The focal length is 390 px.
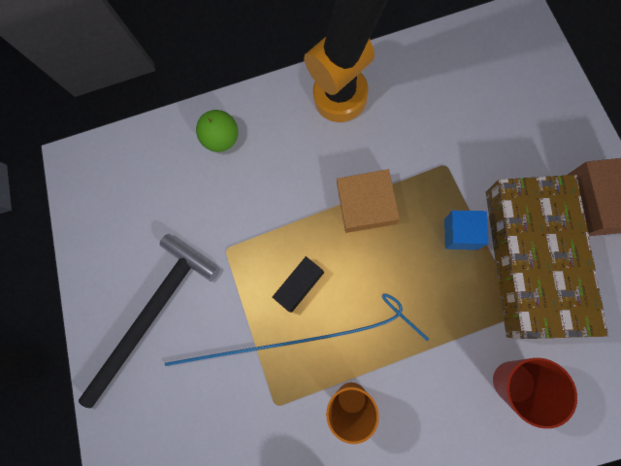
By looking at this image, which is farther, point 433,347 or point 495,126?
point 495,126

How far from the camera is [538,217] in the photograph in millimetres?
574

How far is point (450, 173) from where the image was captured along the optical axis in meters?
0.660

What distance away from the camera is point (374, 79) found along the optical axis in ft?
2.351

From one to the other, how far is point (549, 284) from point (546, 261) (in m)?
0.033

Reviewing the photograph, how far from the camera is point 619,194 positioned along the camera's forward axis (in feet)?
1.855

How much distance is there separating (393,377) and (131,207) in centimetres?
53.8

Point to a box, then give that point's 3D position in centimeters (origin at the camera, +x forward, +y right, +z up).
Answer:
[368, 201], at (62.8, 9.3, 5.1)

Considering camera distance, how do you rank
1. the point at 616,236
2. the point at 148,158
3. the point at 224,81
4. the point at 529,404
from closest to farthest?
the point at 529,404 < the point at 616,236 < the point at 148,158 < the point at 224,81

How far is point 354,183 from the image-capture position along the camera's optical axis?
637mm

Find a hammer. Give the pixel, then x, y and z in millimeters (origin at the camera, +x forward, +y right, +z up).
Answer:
[149, 313], at (635, -262, -131)

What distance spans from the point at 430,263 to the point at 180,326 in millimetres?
425

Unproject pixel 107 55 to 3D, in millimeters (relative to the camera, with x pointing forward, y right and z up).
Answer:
(1641, -858, 748)

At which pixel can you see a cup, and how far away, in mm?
(537,391), 564 mm

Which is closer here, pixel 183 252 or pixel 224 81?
pixel 183 252

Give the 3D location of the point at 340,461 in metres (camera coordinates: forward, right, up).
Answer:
(0.581, 0.044, -0.342)

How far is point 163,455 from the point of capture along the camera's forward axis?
607 mm

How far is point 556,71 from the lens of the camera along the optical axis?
0.685 meters

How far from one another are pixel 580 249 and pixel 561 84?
0.310 meters

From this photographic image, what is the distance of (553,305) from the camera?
21.46 inches
